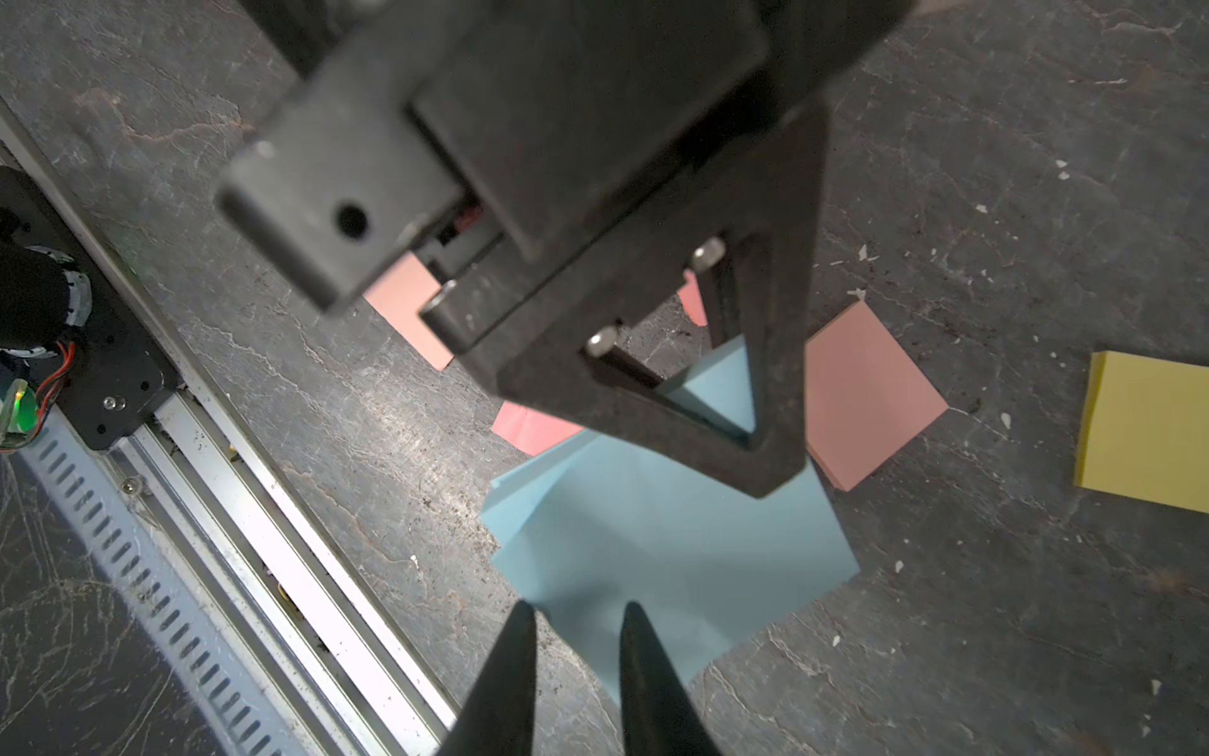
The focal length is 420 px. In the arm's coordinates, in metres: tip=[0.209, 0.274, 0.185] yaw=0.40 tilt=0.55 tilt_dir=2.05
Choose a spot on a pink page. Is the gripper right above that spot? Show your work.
Pink page: pixel (875, 402)
Going straight down, the gripper lands at: (587, 593)
Gap right in the image ≈ 0.169 m
Gap up in the image ≈ 0.052 m
Image right, in the arm's axes = (cos(yaw), sin(yaw)) = (cos(0.40), sin(0.40)) = (0.921, 0.389)
Image up, in the arm's axes = (-sin(yaw), cos(yaw)) = (-0.389, 0.921)
Move = gap right × image right + gap up × image up = 0.169 × (0.921, 0.389) + 0.052 × (-0.389, 0.921) = (0.135, 0.114) m
Target = tip + move = (0.209, 0.274) + (0.135, 0.114) = (0.344, 0.388) m
Distance to move = √(0.135² + 0.114²) = 0.177 m
Lined up (within 0.02 m)? 0.177 ≥ 0.02, so no
